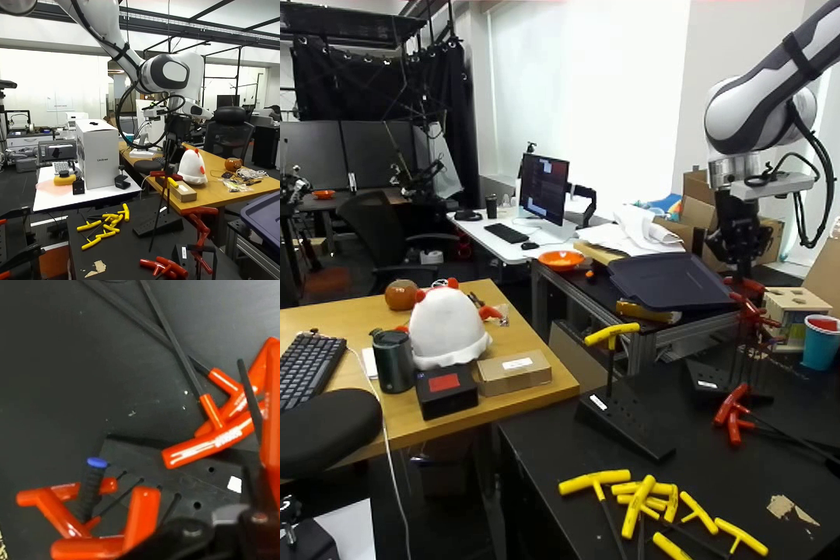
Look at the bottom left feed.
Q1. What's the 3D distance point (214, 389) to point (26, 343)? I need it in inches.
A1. Best guess: 8.2 in.

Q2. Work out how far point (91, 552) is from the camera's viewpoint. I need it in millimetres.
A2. Around 292 mm.

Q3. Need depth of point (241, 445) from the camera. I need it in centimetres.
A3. Looks like 49.5 cm.

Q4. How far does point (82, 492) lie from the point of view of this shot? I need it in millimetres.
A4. 356 mm, roughly.

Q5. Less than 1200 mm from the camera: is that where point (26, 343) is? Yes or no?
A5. Yes.

